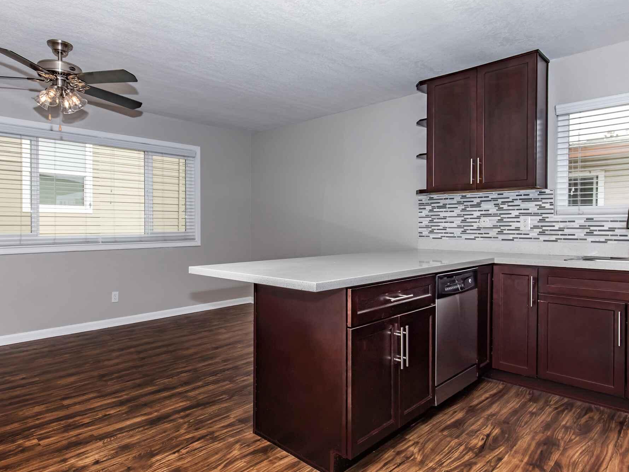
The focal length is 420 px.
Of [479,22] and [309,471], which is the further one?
[479,22]

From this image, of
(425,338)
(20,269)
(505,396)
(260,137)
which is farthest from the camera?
(260,137)

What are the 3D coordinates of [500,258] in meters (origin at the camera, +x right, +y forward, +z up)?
(1.28, 2.93, -0.15)

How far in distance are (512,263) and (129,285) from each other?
3914 mm

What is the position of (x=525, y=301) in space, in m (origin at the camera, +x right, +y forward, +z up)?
(1.41, 2.83, -0.44)

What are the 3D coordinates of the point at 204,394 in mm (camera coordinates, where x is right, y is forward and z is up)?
(-737, 2749, -1058)

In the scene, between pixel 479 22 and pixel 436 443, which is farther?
pixel 479 22

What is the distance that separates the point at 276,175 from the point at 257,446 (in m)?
3.95

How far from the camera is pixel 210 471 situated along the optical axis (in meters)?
1.88

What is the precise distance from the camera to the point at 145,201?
16.0 feet

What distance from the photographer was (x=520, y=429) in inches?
91.2

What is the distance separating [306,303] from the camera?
1936 mm

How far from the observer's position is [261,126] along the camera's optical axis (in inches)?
216

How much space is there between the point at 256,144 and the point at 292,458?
180 inches

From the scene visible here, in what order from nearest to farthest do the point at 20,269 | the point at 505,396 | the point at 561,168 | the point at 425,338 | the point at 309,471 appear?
the point at 309,471 → the point at 425,338 → the point at 505,396 → the point at 561,168 → the point at 20,269

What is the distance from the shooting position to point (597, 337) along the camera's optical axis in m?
2.57

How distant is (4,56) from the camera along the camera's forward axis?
10.1ft

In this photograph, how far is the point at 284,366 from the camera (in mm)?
2057

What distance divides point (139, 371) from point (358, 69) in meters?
2.99

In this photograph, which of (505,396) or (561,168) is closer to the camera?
(505,396)

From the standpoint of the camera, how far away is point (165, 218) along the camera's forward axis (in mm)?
5058

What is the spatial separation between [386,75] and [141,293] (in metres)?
3.53

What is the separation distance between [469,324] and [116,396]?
2.35 m
